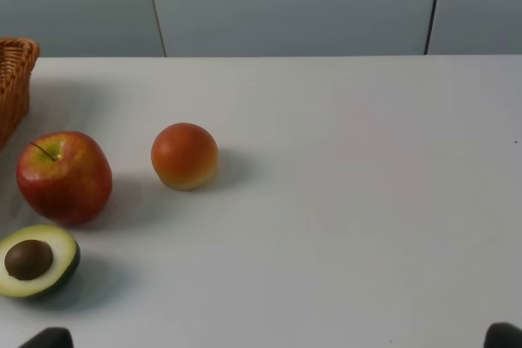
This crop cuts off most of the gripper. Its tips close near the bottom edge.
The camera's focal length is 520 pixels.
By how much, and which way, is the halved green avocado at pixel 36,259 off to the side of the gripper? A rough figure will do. Left 7 inches.
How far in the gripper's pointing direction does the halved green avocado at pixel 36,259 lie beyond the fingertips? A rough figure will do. 11 inches.
